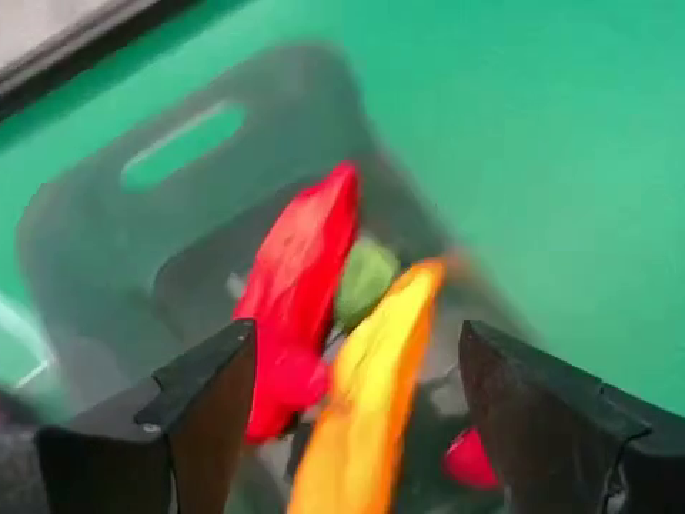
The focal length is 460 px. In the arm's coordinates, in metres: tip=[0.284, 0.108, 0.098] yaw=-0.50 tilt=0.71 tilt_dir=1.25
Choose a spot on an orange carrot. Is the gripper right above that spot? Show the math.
Orange carrot: pixel (368, 386)
Where the gripper would land: (354, 367)
Gap right in the picture ≈ 0.004 m
Gap up in the picture ≈ -0.006 m
Picture right, in the arm's axes = (cos(yaw), sin(yaw)) = (cos(-0.50), sin(-0.50)) = (0.878, -0.479)
Picture up, in the arm's axes = (-sin(yaw), cos(yaw)) = (0.479, 0.878)
Move = gap right × picture right + gap up × picture up = 0.004 × (0.878, -0.479) + (-0.006) × (0.479, 0.878) = (0.001, -0.007) m
Goal = tip + move = (0.284, 0.108) + (0.001, -0.007) = (0.285, 0.101) m
Length of the move = √(0.001² + (-0.007)²) = 0.007 m
Lined up (within 0.02 m)? 0.007 < 0.02, so yes
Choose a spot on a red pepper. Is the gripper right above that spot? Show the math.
Red pepper: pixel (298, 286)
Where the gripper would land: (354, 367)
Gap right in the picture ≈ -0.021 m
Gap up in the picture ≈ 0.034 m
Picture right, in the arm's axes = (cos(yaw), sin(yaw)) = (cos(-0.50), sin(-0.50)) = (0.878, -0.479)
Picture up, in the arm's axes = (-sin(yaw), cos(yaw)) = (0.479, 0.878)
Move = gap right × picture right + gap up × picture up = -0.021 × (0.878, -0.479) + 0.034 × (0.479, 0.878) = (-0.002, 0.040) m
Goal = tip + move = (0.284, 0.108) + (-0.002, 0.040) = (0.282, 0.148) m
Length of the move = √((-0.002)² + 0.040²) = 0.040 m
Lined up (within 0.02 m)? 0.040 ≥ 0.02, so no
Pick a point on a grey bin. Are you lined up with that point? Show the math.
Grey bin: pixel (99, 214)
Where the gripper would land: (354, 367)
Gap right in the picture ≈ -0.141 m
Gap up in the picture ≈ 0.094 m
Picture right, in the arm's axes = (cos(yaw), sin(yaw)) = (cos(-0.50), sin(-0.50)) = (0.878, -0.479)
Picture up, in the arm's axes = (-sin(yaw), cos(yaw)) = (0.479, 0.878)
Move = gap right × picture right + gap up × picture up = -0.141 × (0.878, -0.479) + 0.094 × (0.479, 0.878) = (-0.079, 0.150) m
Goal = tip + move = (0.284, 0.108) + (-0.079, 0.150) = (0.205, 0.258) m
Length of the move = √((-0.079)² + 0.150²) = 0.170 m
Lined up (within 0.02 m)? 0.170 ≥ 0.02, so no
